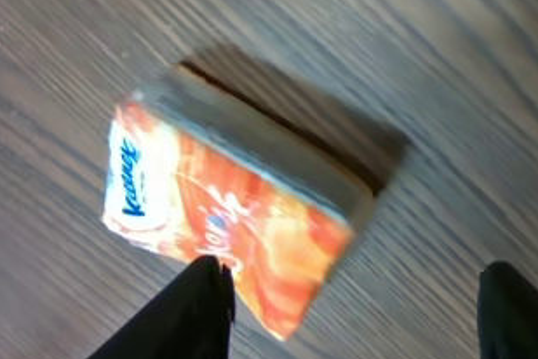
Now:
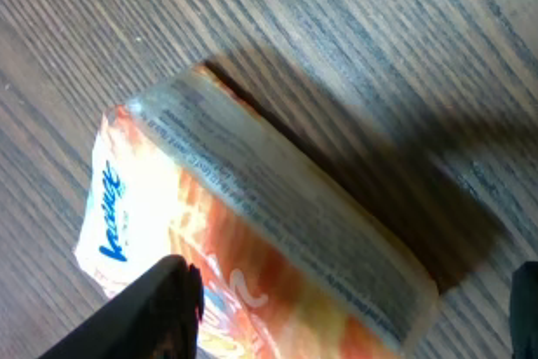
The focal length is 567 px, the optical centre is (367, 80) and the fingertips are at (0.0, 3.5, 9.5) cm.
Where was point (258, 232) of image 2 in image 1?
[240, 163]
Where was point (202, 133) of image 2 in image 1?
[189, 107]
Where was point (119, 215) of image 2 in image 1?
[136, 177]
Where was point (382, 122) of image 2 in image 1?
[313, 80]
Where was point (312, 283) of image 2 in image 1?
[281, 189]
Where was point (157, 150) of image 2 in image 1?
[160, 122]
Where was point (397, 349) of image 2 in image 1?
[345, 223]
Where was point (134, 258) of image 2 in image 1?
[152, 212]
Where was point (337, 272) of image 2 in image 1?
[297, 181]
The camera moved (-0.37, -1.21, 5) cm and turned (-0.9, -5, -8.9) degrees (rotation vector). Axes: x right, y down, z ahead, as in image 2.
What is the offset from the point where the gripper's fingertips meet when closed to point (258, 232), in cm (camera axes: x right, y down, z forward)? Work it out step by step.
Same point in image 1: (240, 163)
Lens distortion: small
Corrected for the turn = (240, 163) rotated by (0.9, 5, 8.9) degrees = (281, 136)
Shift in y = 136 − 232 = -96 px
Pixels from centre = 136 − 80 = 56 px
Depth = (focal length × move down − pixels from centre × move ahead) / shift = (567 × (-1.21) − 56 × 5) / (-96) = (-686.07 − 280) / (-96) = -966.07 / (-96) = 10.1 cm
Right of the camera = (x − centre x) × depth / focal length = (258 − 367) × 10.1 / 567 = -1.9 cm
Down from the camera = (y − centre y) × depth / focal length = (232 − 80) × 10.1 / 567 = 2.7 cm
Offset = (right, down, depth) − fingertips = (-1.9, 2.7, 10.1) − (0.0, 3.5, 9.5) = (-1.9, -0.8, 0.6) cm
Between the fingers? maybe
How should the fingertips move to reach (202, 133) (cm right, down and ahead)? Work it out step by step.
Same point in image 1: (189, 107)
Lens distortion: small
Corrected for the turn = (189, 107) rotated by (0.9, 5, 8.9) degrees = (241, 74)
Shift in y = 74 − 133 = -59 px
Pixels from centre = 74 − 80 = -6 px
Depth = (focal length × move down − pixels from centre × move ahead) / shift = (567 × (-1.21) − (-6) × 5) / (-59) = (-686.07 − (-30)) / (-59) = -656.07 / (-59) = 11.1 cm
Right of the camera = (x − centre x) × depth / focal length = (202 − 367) × 11.1 / 567 = -3.2 cm
Down from the camera = (y − centre y) × depth / focal length = (133 − 80) × 11.1 / 567 = 1.0 cm
Offset = (right, down, depth) − fingertips = (-3.2, 1.0, 11.1) − (0.0, 3.5, 9.5) = (-3.2, -2.5, 1.6) cm
Between the fingers? no
